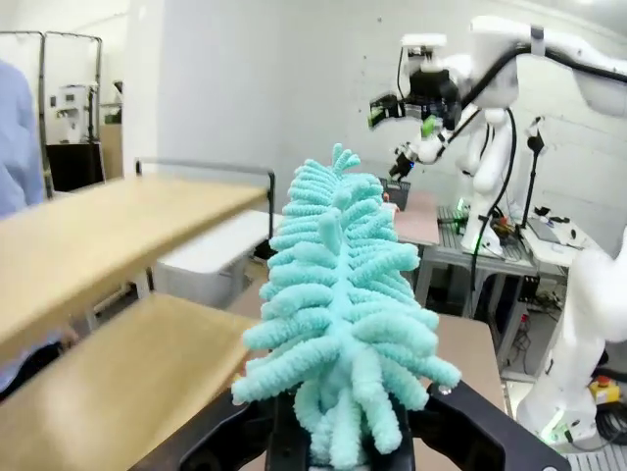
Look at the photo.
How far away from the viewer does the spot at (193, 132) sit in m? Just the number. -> 1.87
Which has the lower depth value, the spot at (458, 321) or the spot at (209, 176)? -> spot at (458, 321)
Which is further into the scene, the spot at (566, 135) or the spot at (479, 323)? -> spot at (566, 135)
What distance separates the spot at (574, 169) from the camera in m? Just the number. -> 2.58
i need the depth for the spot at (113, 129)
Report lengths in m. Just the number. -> 1.76
